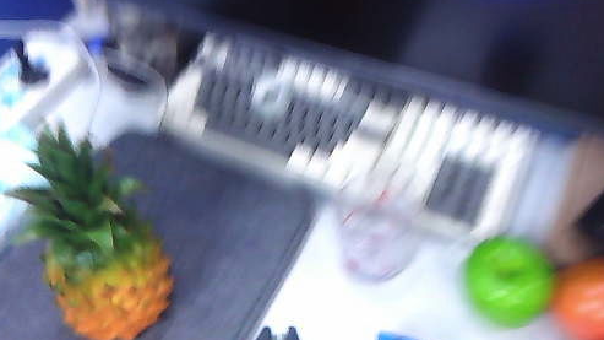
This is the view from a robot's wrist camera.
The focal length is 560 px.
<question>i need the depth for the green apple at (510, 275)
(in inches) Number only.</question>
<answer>20.3</answer>
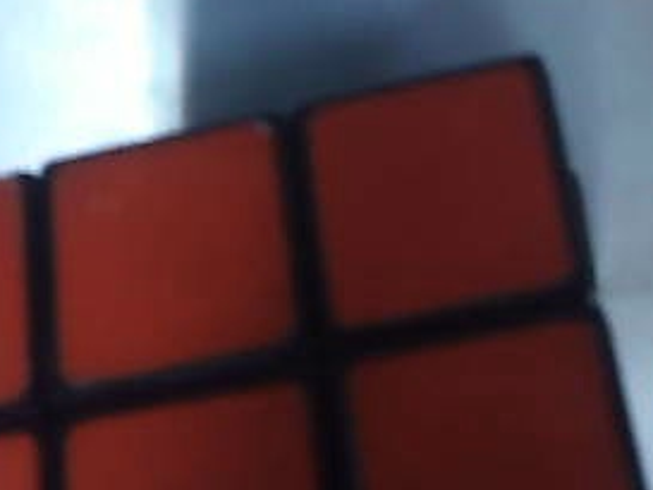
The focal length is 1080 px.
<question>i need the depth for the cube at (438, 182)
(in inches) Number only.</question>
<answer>3.2</answer>
